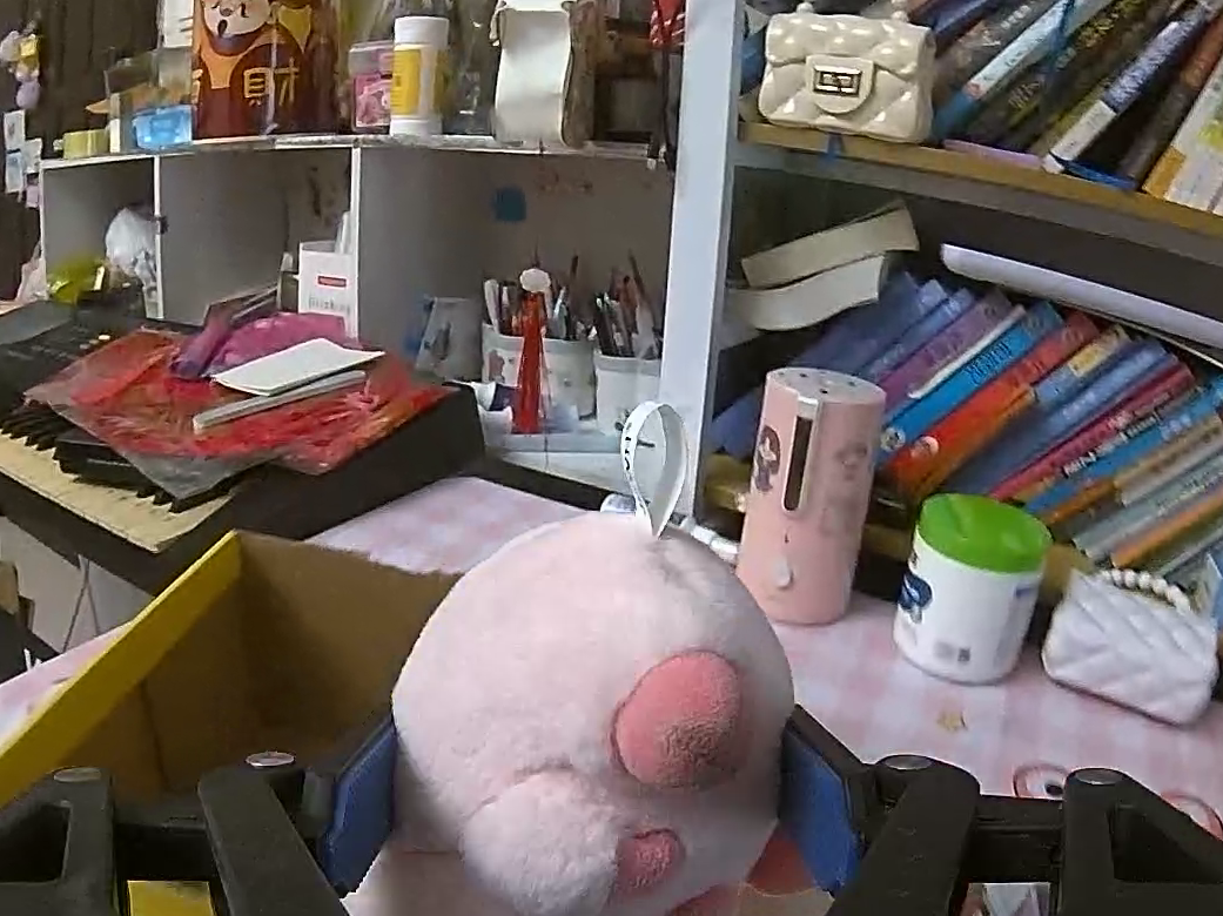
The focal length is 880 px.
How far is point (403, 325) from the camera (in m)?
0.949
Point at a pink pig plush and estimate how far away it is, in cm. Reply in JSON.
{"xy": [592, 705], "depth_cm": 10.8}
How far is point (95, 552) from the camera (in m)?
0.651
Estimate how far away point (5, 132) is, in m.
1.675
